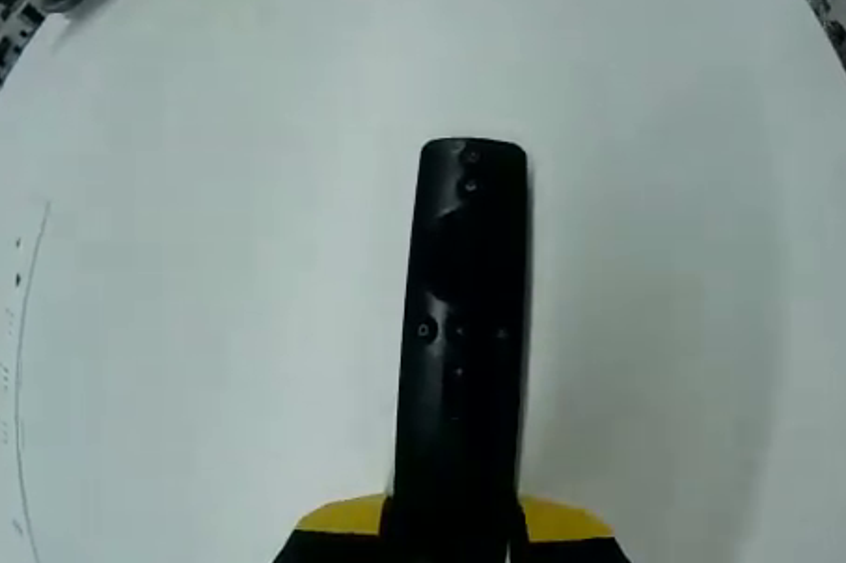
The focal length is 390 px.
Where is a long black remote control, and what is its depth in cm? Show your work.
Location: (455, 502)
Endpoints: (401, 357), (522, 368)
Size in pixels = sqrt((522 - 401)^2 + (368 - 357)^2) = 121 px
True size ≈ 3.5 cm
Distance from the camera = focal length * true size / size in pixels = 390 * 3.5 / 121 = 11.3 cm
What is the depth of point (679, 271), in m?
0.136
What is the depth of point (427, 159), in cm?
12.1
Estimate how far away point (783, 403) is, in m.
0.125
